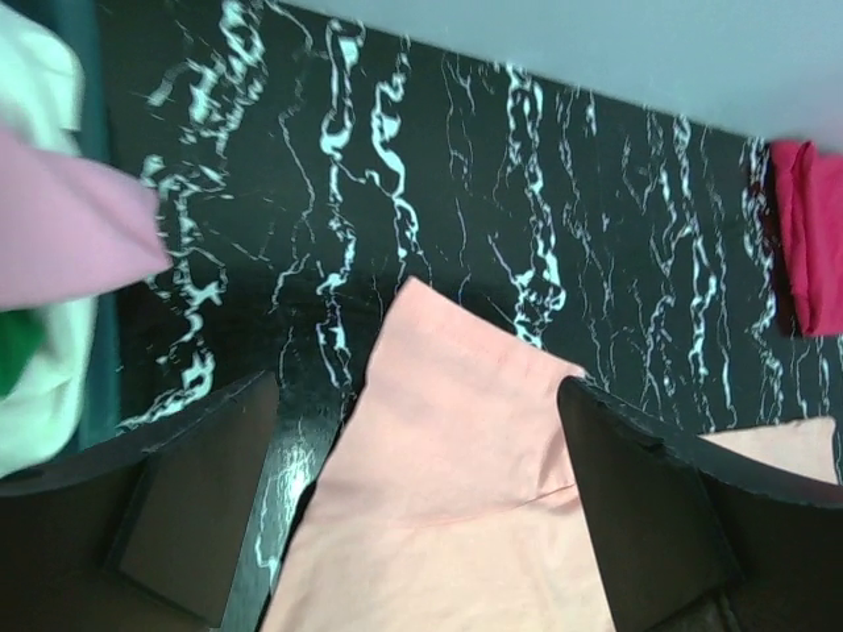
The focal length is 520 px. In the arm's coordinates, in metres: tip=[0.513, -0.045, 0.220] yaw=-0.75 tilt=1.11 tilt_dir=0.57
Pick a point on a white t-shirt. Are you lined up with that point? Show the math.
White t-shirt: at (40, 382)
Spot straight below the gripper: (275, 402)
Offset right in the picture ≈ -0.111 m
Offset up in the picture ≈ 0.005 m
Picture right, in the arm's axes = (cos(yaw), sin(yaw)) = (cos(-0.75), sin(-0.75)) = (0.732, -0.682)
Picture up, in the arm's axes = (-sin(yaw), cos(yaw)) = (0.682, 0.732)
Move = offset right × picture right + offset up × picture up = -0.111 × (0.732, -0.682) + 0.005 × (0.682, 0.732) = (-0.078, 0.079) m
New position = tip + move = (0.513, -0.045) + (-0.078, 0.079) = (0.435, 0.034) m
Length of the move = √((-0.078)² + 0.079²) = 0.111 m
Lined up (within 0.02 m)? 0.111 ≥ 0.02, so no
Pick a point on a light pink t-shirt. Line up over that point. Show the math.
Light pink t-shirt: at (66, 223)
Spot straight below the gripper: (275, 402)
Offset right in the picture ≈ -0.104 m
Offset up in the picture ≈ 0.062 m
Picture right, in the arm's axes = (cos(yaw), sin(yaw)) = (cos(-0.75), sin(-0.75)) = (0.732, -0.682)
Picture up, in the arm's axes = (-sin(yaw), cos(yaw)) = (0.682, 0.732)
Move = offset right × picture right + offset up × picture up = -0.104 × (0.732, -0.682) + 0.062 × (0.682, 0.732) = (-0.034, 0.116) m
New position = tip + move = (0.513, -0.045) + (-0.034, 0.116) = (0.479, 0.071) m
Length of the move = √((-0.034)² + 0.116²) = 0.121 m
Lined up to begin with (within 0.02 m)? 0.121 ≥ 0.02, so no
